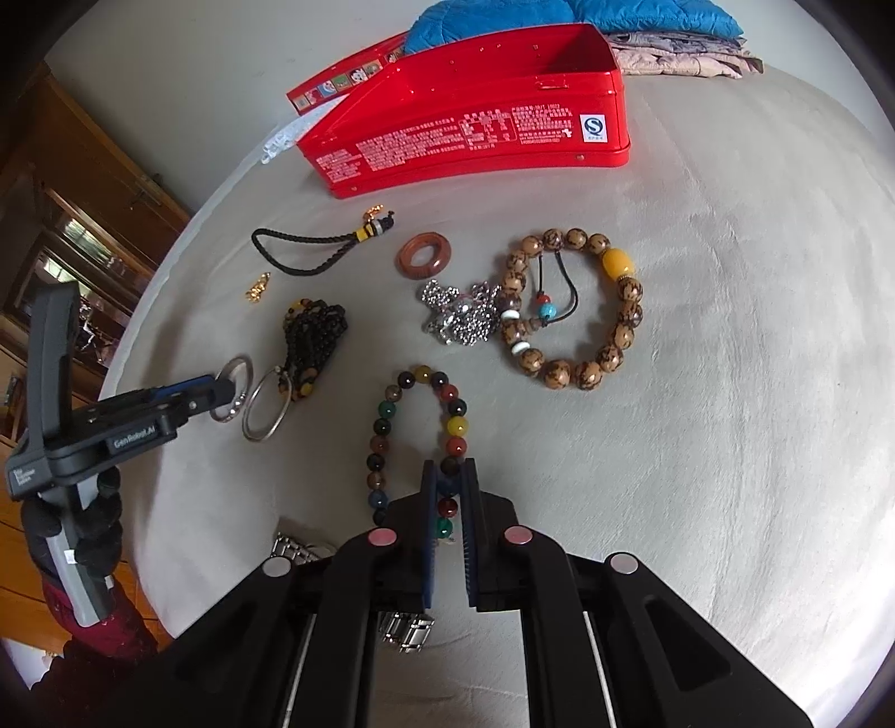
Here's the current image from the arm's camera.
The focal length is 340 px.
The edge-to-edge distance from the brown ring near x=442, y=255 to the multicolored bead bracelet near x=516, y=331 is 35 millimeters.
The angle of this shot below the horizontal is 56 degrees.
